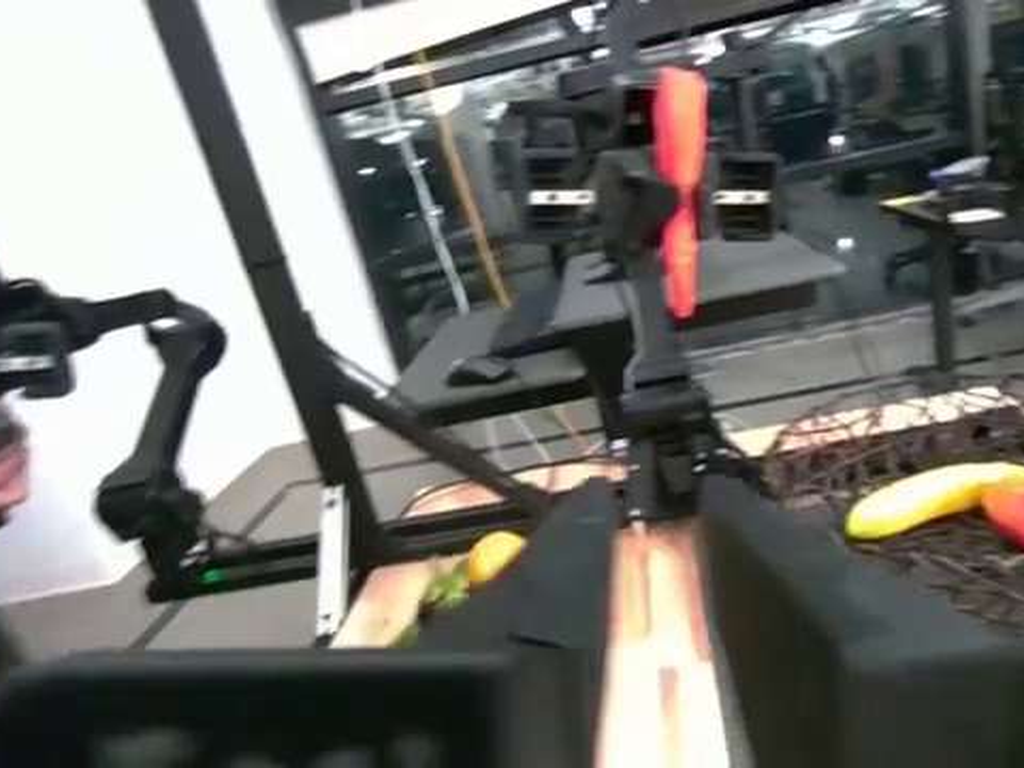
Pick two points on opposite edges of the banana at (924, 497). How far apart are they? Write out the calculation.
Actual size ≈ 16.6 cm
Edges: (846, 525), (1019, 465)
Apparent size = √((1019 − 846)² + (525 − 465)²) = 183 px
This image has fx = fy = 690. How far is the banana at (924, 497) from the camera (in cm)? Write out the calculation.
Distance = focal length × actual size ÷ apparent size = 690 × 16.6 ÷ 183 = 62.6 cm
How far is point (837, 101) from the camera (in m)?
3.51
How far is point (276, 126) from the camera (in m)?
3.35
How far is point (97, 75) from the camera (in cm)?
259.6
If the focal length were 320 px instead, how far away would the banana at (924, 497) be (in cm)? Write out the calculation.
Distance = focal length × actual size ÷ apparent size = 320 × 16.6 ÷ 183 = 29.0 cm
